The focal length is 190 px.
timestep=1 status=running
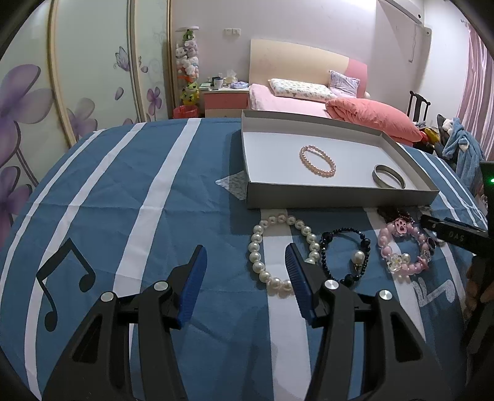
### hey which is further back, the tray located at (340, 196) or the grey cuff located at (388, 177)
The grey cuff

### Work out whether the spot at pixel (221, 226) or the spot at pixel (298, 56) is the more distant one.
The spot at pixel (298, 56)

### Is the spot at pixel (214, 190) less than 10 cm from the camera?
No

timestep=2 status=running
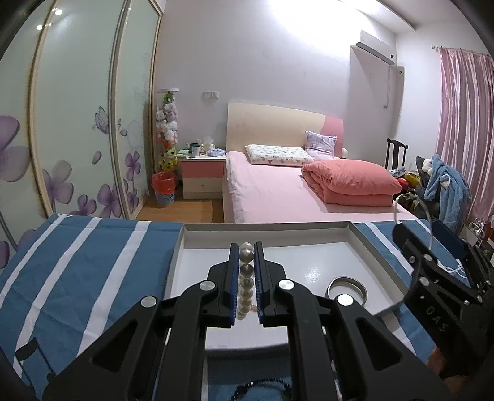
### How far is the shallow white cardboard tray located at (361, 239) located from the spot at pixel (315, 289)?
Roughly 15.0 cm

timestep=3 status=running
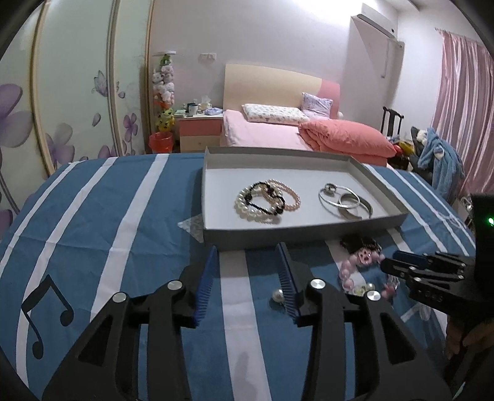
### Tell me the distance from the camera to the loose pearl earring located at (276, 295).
Roughly 15.3 cm

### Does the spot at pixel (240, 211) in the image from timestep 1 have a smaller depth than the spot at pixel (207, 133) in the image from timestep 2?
Yes

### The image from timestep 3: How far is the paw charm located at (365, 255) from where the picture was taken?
Roughly 19.1 cm

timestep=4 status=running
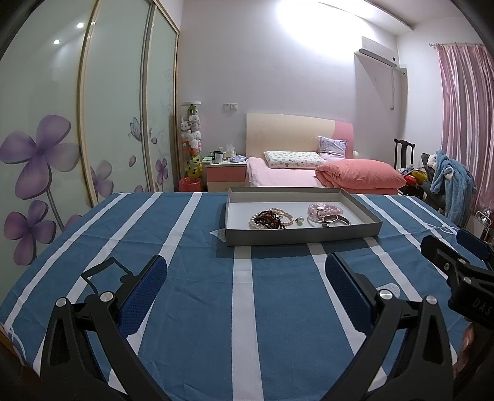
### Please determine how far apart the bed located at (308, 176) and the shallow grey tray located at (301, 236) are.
Roughly 151.5 cm

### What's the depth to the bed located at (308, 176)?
Roughly 172.4 cm

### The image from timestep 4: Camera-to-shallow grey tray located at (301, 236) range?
Roughly 32.0 cm

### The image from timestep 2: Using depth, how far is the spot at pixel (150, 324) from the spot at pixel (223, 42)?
Roughly 237.8 cm

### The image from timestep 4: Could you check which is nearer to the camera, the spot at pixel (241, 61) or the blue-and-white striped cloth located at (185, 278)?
The blue-and-white striped cloth located at (185, 278)

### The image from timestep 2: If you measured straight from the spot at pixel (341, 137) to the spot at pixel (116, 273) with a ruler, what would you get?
Roughly 256.2 cm

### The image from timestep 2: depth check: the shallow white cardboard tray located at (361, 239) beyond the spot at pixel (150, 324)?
Yes

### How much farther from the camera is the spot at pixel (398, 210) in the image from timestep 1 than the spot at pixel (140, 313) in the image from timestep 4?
12.5 cm

